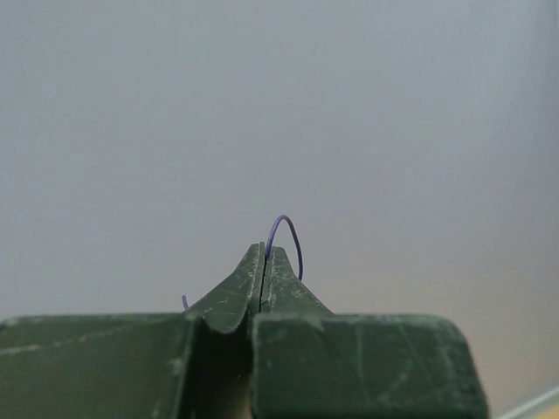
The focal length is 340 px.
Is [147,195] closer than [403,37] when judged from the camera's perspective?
Yes

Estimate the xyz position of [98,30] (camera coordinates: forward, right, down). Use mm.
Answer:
(400, -217, -217)

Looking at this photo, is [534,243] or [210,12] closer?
[210,12]

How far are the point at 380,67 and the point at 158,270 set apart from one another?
444 mm

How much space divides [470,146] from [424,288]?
0.268m

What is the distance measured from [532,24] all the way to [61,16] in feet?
2.369

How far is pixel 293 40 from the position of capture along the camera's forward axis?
472 mm

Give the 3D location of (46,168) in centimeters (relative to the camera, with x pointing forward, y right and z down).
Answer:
(41.1, -28.6, -5.5)

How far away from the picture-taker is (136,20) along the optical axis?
0.409 meters

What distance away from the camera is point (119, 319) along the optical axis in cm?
3.4

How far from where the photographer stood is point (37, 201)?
414 millimetres

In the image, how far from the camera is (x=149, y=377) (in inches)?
1.21

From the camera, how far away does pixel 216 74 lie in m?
0.452

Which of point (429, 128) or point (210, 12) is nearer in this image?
point (210, 12)

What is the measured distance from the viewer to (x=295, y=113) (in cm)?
49.5

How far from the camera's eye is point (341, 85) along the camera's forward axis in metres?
0.506

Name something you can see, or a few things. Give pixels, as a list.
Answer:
- blue-purple wire (293, 230)

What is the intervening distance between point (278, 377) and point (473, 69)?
67.9 cm
